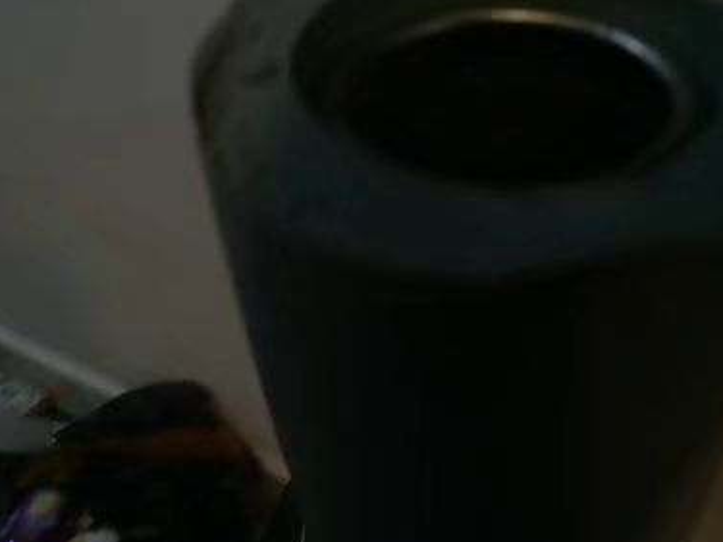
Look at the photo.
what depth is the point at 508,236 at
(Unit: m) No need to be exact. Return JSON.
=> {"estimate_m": 0.05}
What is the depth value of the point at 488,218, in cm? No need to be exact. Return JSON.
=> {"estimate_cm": 5}
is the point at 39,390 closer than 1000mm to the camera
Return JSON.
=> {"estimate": true}
